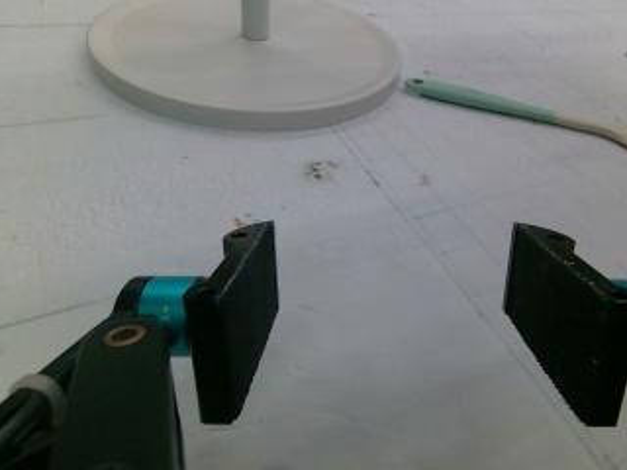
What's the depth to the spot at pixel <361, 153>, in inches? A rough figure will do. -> 9 inches
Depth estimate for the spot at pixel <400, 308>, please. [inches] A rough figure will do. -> 6 inches
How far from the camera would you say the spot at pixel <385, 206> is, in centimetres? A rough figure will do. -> 21 centimetres
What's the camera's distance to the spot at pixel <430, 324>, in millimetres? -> 159 millimetres
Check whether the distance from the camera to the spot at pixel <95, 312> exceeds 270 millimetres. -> no
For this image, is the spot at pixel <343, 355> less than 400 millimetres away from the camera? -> yes
